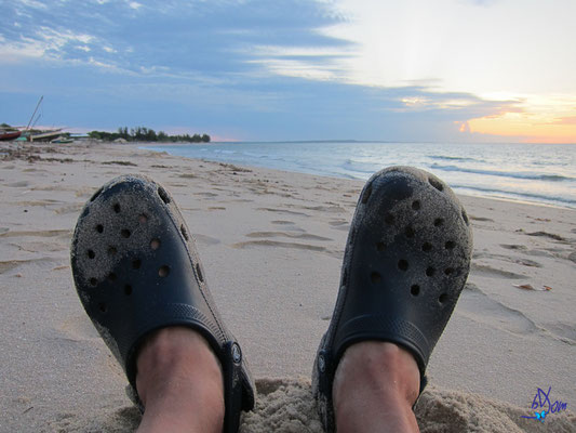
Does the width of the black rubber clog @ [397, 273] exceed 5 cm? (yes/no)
yes
